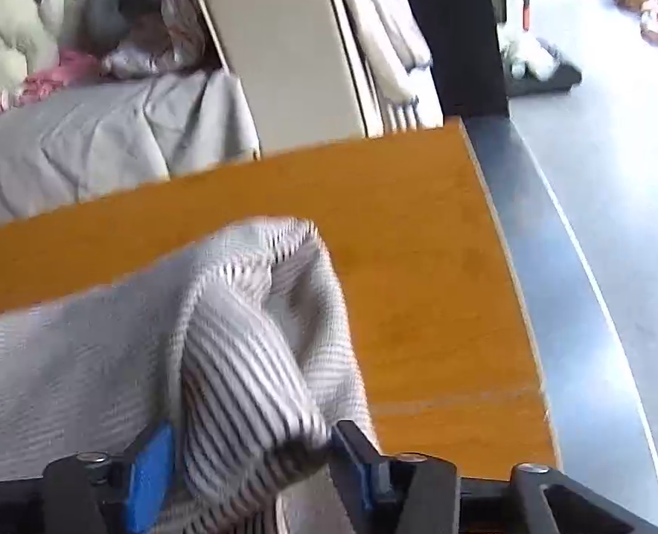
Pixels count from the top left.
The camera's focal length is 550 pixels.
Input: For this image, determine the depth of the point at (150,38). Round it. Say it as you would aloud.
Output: Forty-seven inches
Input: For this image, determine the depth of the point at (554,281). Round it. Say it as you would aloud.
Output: Forty inches
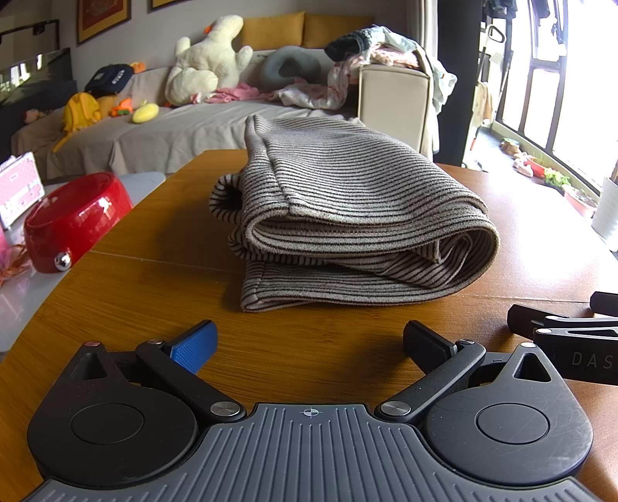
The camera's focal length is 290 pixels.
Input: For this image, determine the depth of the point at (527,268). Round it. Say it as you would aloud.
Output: Eight inches
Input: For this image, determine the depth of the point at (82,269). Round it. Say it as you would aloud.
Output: Eight inches
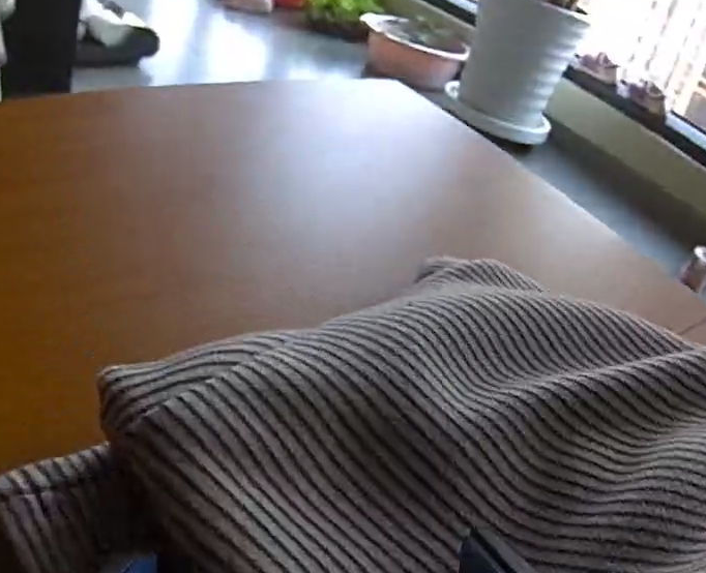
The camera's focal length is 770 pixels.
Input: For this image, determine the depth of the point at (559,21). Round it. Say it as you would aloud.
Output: Seventy-five inches
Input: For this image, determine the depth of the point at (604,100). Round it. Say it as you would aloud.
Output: Eighty-five inches
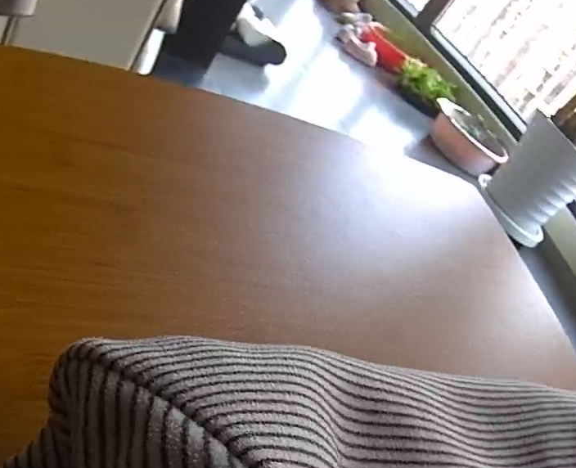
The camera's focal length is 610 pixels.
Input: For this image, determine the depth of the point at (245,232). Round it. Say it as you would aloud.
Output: Twelve inches
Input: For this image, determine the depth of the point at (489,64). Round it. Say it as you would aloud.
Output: One hundred eleven inches
